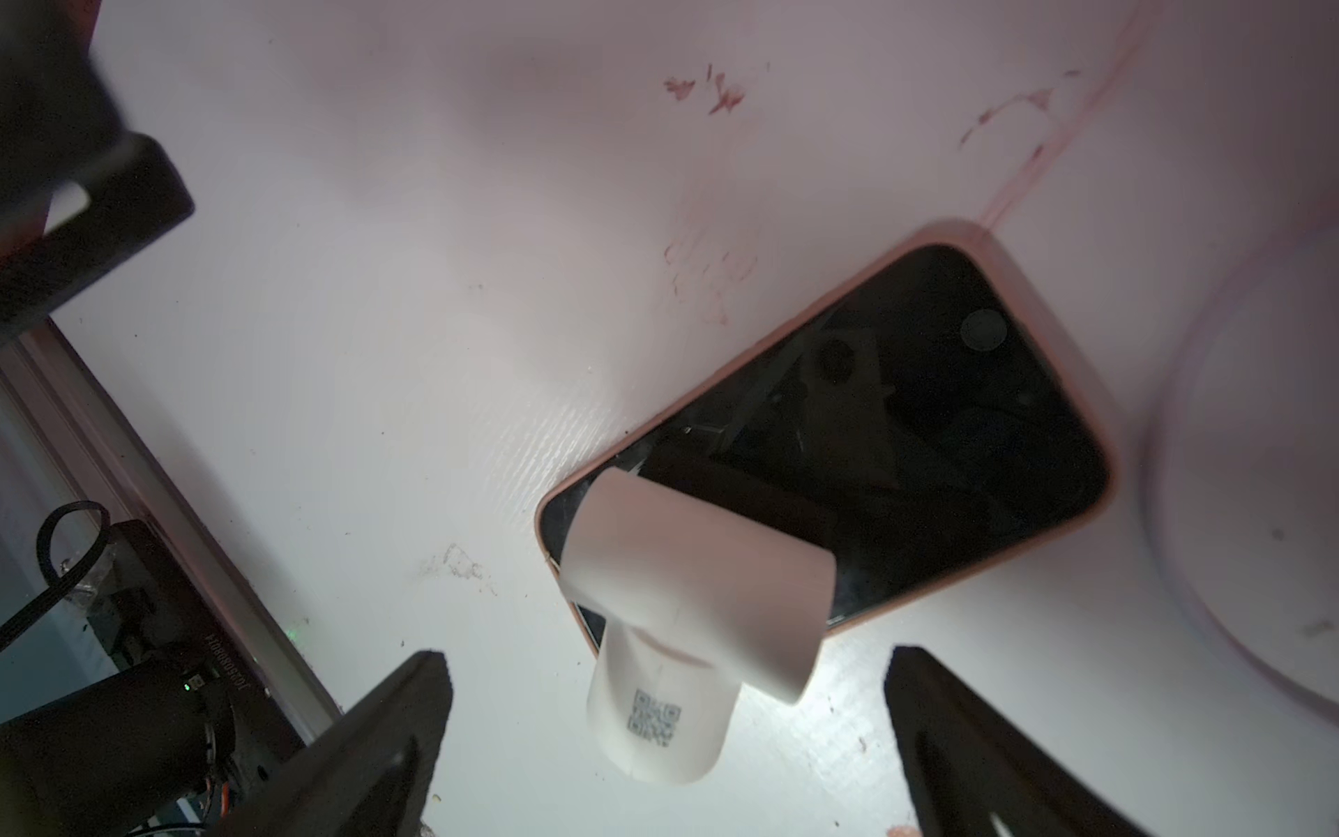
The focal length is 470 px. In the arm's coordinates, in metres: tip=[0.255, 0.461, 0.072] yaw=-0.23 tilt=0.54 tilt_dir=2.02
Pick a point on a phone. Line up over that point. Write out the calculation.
Phone: pixel (904, 406)
Going straight down, the gripper lands at: (687, 639)
Gap right in the picture ≈ 0.049 m
Gap up in the picture ≈ 0.050 m
Picture right, in the arm's axes = (cos(yaw), sin(yaw)) = (cos(-0.23), sin(-0.23)) = (0.974, -0.228)
Picture up, in the arm's axes = (-sin(yaw), cos(yaw)) = (0.228, 0.974)
Move = gap right × picture right + gap up × picture up = 0.049 × (0.974, -0.228) + 0.050 × (0.228, 0.974) = (0.059, 0.038) m
Goal = tip + move = (0.255, 0.461) + (0.059, 0.038) = (0.314, 0.499) m
Length of the move = √(0.059² + 0.038²) = 0.070 m
Lined up before the move (within 0.02 m)? 0.070 ≥ 0.02, so no
